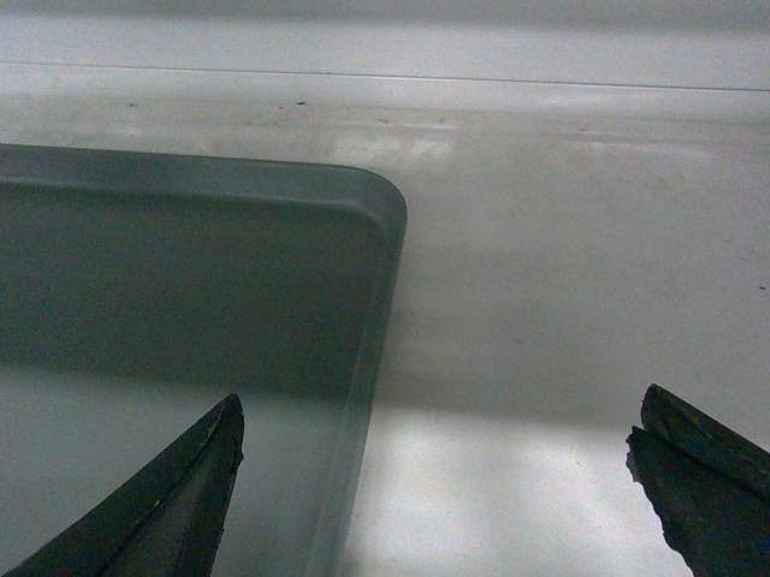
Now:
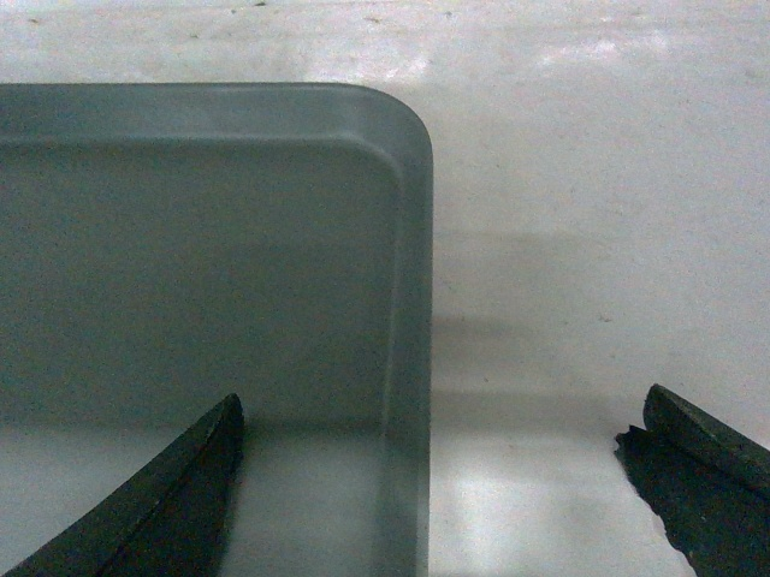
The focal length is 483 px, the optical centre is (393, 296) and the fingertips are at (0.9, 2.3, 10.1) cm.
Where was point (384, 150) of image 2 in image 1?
[375, 214]
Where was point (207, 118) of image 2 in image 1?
[249, 183]
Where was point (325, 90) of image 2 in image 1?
[339, 170]
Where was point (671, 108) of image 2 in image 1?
[598, 200]
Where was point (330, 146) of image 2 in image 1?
[336, 209]
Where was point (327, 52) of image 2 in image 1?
[347, 142]
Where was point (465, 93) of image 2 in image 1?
[444, 178]
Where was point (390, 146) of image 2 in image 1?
[380, 211]
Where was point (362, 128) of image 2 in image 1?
[362, 198]
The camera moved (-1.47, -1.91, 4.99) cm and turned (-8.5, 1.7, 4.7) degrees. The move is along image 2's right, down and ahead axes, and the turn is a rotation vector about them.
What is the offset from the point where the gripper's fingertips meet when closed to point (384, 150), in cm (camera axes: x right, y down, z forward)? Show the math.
Same point in image 1: (375, 214)
Lens distortion: small
With the camera's turn undone = (375, 214) rotated by (8.5, -1.7, -4.7) degrees = (350, 140)
Shift in x = 350 - 384 = -34 px
Pixels from centre = 350 - 393 = -43 px
Depth = (focal length × move right - pixels from centre × move ahead) / shift = (483 × (-1.47) - (-43) × 4.99) / (-34) = (-710.01 - (-214.57)) / (-34) = -495.44 / (-34) = 14.6 cm
Right of the camera = (x - centre x) × depth / focal length = (384 - 393) × 14.6 / 483 = -0.3 cm
Down from the camera = (y - centre y) × depth / focal length = (150 - 296) × 14.6 / 483 = -4.4 cm
Offset = (right, down, depth) - fingertips = (-0.3, -4.4, 14.6) - (0.9, 2.3, 10.1) = (-1.2, -6.7, 4.5) cm
Between the fingers? no
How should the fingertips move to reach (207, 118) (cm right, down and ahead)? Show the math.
Same point in image 1: (249, 183)
Lens distortion: small
With the camera's turn undone = (249, 183) rotated by (8.5, -1.7, -4.7) degrees = (214, 116)
Shift in x = 214 - 207 = 7 px, too small to triangulate
Estimated depth ≈ 15.6 cm
Right of the camera = (x - centre x) × depth / focal length = (207 - 393) × 15.6 / 483 = -6.0 cm
Down from the camera = (y - centre y) × depth / focal length = (118 - 296) × 15.6 / 483 = -5.7 cm
Offset = (right, down, depth) - fingertips = (-6.0, -5.7, 15.6) - (0.9, 2.3, 10.1) = (-6.9, -8.0, 5.5) cm
Between the fingers? no
